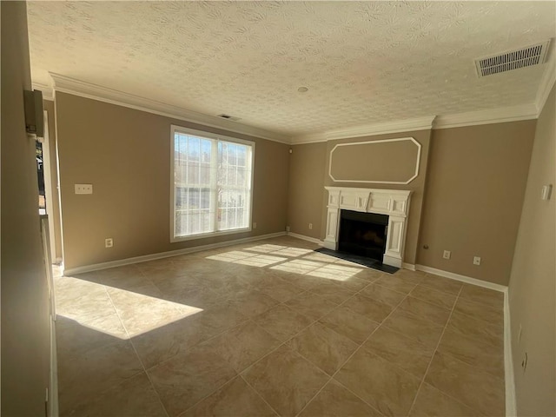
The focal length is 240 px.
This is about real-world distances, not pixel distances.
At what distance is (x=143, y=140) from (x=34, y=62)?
4.30ft

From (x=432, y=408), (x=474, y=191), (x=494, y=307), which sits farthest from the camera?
(x=474, y=191)

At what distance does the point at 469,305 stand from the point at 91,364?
3743mm

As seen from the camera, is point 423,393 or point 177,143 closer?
point 423,393

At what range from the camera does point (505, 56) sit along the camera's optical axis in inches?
77.4

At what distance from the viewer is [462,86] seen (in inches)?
101

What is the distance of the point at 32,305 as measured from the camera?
0.91 meters

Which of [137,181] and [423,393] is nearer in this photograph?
[423,393]

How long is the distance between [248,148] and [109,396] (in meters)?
4.25

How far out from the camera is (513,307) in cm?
232

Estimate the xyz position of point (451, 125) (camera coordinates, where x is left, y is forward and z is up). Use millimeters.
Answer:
(-2599, 3590, 1244)

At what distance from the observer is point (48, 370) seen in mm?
1394

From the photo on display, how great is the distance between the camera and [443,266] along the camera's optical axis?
3732 millimetres

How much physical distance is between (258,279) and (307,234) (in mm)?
2586

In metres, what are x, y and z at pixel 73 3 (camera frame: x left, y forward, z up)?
(1.38, 1.61, 1.38)

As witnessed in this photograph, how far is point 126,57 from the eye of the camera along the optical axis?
2301 millimetres

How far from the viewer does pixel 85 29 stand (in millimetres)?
1892

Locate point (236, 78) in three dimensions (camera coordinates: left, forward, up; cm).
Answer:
(45, 263, 143)

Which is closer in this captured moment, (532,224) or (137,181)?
(532,224)

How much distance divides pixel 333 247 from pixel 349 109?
8.75 feet

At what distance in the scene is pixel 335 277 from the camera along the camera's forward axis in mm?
3449

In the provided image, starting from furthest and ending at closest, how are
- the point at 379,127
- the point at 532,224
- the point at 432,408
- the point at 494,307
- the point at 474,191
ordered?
the point at 379,127 > the point at 474,191 > the point at 494,307 > the point at 532,224 > the point at 432,408

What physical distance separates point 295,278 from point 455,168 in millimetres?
2893
